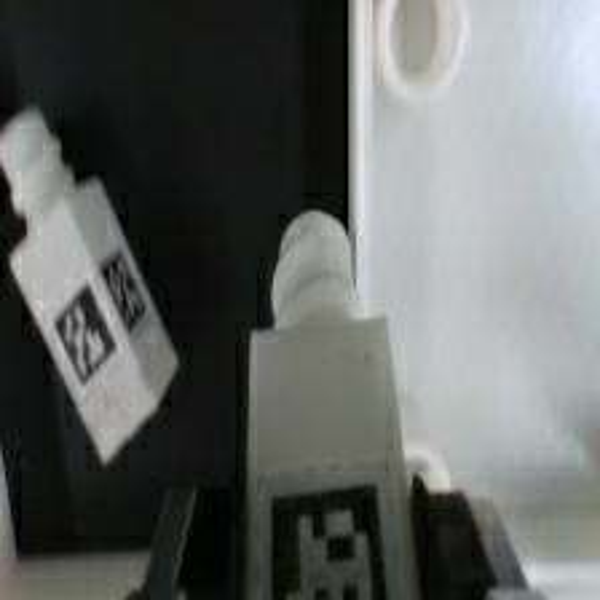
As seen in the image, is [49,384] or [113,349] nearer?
[113,349]

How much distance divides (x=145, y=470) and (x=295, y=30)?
145 mm

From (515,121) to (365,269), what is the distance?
76mm

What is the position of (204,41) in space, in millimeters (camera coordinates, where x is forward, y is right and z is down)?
(190, -44, -64)

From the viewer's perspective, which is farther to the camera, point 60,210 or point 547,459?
point 547,459

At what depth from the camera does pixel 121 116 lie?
19.6 cm

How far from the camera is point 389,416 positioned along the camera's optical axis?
0.08 m

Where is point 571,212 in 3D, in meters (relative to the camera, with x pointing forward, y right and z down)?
(0.193, 0.122, -0.021)

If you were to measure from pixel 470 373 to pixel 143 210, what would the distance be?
0.538 feet

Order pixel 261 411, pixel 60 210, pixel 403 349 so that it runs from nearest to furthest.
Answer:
pixel 261 411 < pixel 60 210 < pixel 403 349

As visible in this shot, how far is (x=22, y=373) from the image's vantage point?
21.6 centimetres

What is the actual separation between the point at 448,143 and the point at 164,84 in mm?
130

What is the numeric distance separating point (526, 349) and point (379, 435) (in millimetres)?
159

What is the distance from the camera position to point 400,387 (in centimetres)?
21.0

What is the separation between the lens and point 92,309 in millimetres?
181

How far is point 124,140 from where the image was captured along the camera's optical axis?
7.76 inches

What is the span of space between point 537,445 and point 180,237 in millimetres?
185

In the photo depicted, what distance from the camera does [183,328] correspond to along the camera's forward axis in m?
0.21

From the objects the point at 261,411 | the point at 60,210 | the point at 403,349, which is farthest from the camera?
the point at 403,349

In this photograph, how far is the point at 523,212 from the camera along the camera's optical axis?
7.66 inches

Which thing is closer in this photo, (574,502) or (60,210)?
(60,210)

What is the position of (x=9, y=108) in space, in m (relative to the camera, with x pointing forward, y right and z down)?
(0.197, -0.137, -0.049)

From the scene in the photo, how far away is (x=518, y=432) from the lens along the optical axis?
0.693 feet
